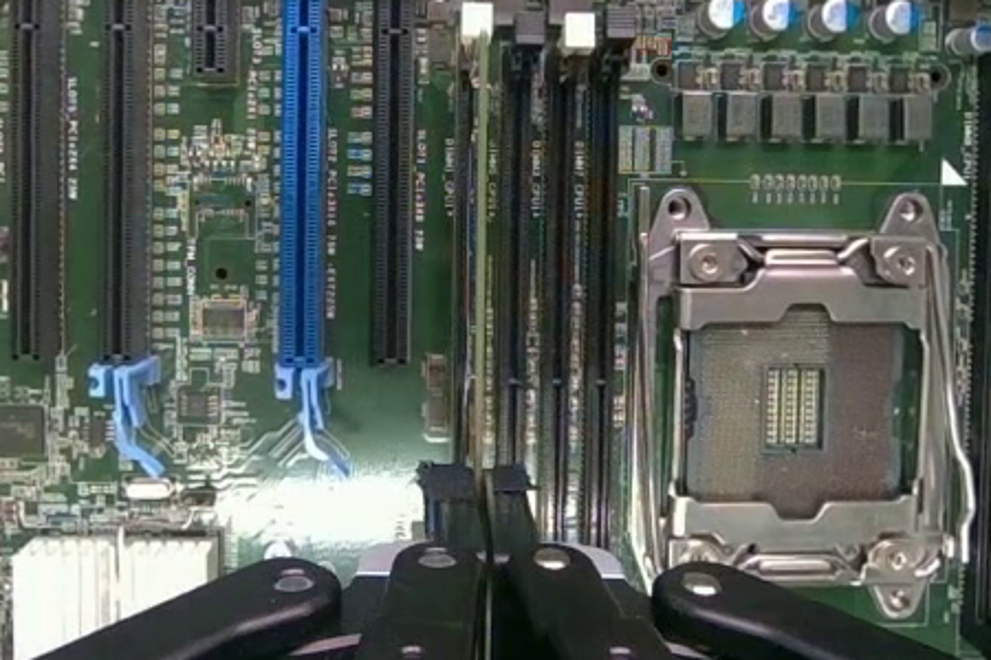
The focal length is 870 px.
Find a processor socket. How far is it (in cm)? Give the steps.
Pixel: (798, 456)
Endpoints: (798, 581), (808, 231)
Size in the image = sqrt((808 - 798)^2 + (581 - 231)^2) = 350 px
Actual size ≈ 8.3 cm
Depth = focal length * actual size / size in the image = 870 * 8.3 / 350 = 20.6 cm
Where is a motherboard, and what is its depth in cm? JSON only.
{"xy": [313, 152], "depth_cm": 20.0}
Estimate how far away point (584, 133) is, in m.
0.204
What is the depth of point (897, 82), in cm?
20.7
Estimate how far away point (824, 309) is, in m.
0.201
